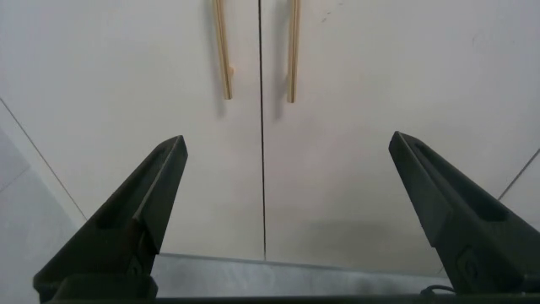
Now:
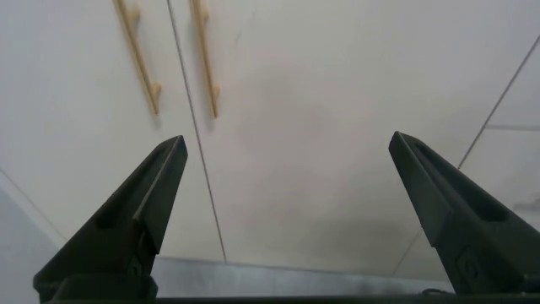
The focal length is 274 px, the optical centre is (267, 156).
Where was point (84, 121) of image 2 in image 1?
[142, 109]
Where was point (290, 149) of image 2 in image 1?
[357, 137]
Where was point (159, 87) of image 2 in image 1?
[231, 70]
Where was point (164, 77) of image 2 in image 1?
[240, 59]
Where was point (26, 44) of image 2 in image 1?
[97, 24]
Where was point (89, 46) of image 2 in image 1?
[165, 25]
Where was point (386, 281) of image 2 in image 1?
[420, 276]
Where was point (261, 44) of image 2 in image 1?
[351, 23]
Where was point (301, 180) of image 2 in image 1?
[361, 170]
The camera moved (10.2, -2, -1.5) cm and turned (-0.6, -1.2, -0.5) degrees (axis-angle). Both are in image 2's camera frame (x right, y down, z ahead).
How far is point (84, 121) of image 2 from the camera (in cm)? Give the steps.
Same point in image 1: (142, 109)
Lens distortion: small
Without the rotation = (142, 109) rotated by (0.6, 1.2, 0.5) degrees = (149, 105)
Shift in x = 149 - 84 = 65 px
Pixels from centre = 149 - 267 = -118 px
Depth = (focal length · move right - pixels from centre · move ahead) / shift = (274 · 10.2 - (-118) · (-1.5)) / 65 = (2794.8 - 177) / 65 = 2617.8 / 65 = 40.3 cm
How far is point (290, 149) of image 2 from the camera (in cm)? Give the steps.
Same point in image 1: (357, 137)
Lens distortion: small
Without the rotation = (357, 137) rotated by (0.6, 1.2, 0.5) degrees = (364, 135)
Shift in x = 364 - 290 = 74 px
Pixels from centre = 364 - 267 = 97 px
Depth = (focal length · move right - pixels from centre · move ahead) / shift = (274 · 10.2 - 97 · (-1.5)) / 74 = (2794.8 - (-145.5)) / 74 = 2940.3 / 74 = 39.7 cm
